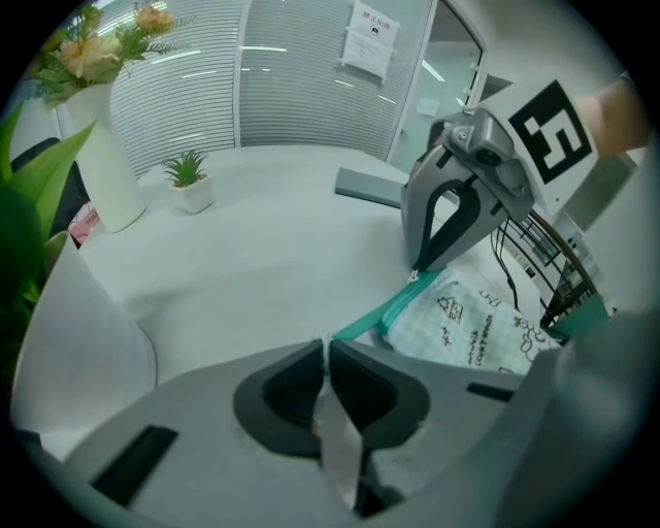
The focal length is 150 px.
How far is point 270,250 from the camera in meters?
0.161

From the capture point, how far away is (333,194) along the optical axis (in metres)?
0.277

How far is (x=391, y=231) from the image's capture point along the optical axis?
22.2 cm

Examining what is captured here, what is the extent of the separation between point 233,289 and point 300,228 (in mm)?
109

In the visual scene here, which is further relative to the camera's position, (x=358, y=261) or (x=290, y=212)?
(x=290, y=212)

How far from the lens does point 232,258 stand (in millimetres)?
146

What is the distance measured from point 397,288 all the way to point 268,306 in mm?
125

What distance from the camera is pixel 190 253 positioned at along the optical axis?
14.0cm

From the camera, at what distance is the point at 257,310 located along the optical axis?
0.116m

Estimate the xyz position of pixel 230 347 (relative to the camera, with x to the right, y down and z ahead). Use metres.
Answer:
(-0.071, 0.060, 0.093)

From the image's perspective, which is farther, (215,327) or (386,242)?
(386,242)

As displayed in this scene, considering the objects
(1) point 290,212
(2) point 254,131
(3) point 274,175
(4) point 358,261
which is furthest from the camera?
(2) point 254,131

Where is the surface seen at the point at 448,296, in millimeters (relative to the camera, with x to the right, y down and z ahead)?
(114, 32, 127)

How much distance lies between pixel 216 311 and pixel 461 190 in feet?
0.760

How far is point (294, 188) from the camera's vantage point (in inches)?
10.84

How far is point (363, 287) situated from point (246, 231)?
0.151 m

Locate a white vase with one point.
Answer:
(104, 156)

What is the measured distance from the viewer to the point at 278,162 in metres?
0.389
